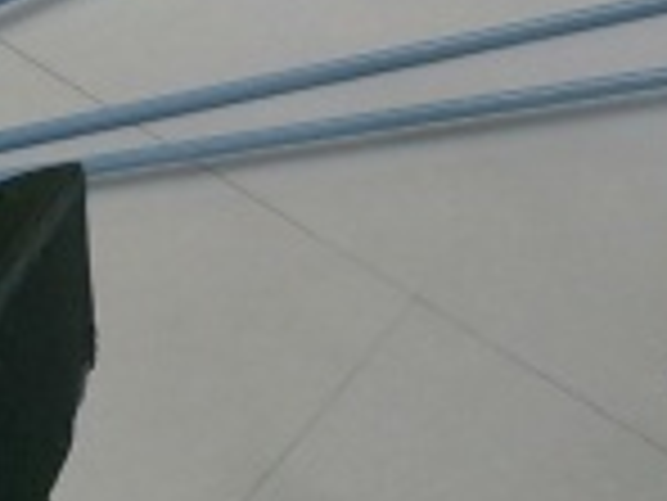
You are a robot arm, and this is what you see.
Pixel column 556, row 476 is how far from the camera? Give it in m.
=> ~0.178 m
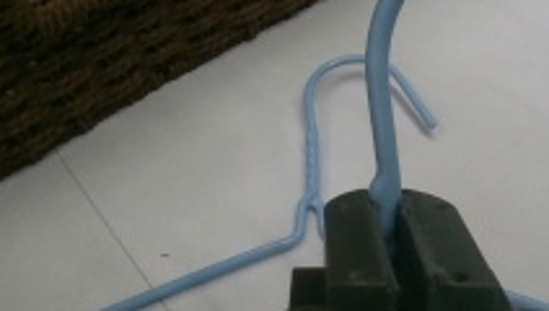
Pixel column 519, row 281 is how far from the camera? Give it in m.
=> ~0.200 m
